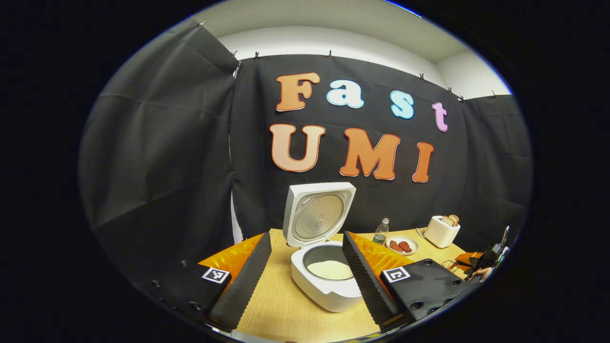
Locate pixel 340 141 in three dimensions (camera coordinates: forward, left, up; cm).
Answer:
(82.8, -20.7, 20.4)

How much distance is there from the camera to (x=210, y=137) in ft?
2.26

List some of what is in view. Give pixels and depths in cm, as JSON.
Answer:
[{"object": "white rice cooker", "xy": [324, 281], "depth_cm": 30.3}]

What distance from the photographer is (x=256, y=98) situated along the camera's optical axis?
0.84 metres

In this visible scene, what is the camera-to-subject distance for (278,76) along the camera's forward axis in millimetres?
800

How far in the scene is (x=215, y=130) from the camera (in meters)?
0.72

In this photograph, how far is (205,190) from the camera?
26.06 inches

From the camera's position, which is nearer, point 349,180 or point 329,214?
point 329,214

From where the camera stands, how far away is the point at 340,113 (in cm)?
80.7

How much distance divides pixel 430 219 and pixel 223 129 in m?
1.64

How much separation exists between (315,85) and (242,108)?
48.8 cm

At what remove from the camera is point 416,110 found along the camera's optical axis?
745mm

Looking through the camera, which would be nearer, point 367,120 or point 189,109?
point 189,109

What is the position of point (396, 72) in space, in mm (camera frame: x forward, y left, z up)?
(717, -678, 838)

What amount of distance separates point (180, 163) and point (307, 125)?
698 mm

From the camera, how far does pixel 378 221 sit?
0.87 metres

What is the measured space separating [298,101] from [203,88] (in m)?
0.56

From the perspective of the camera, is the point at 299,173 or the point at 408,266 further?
the point at 299,173
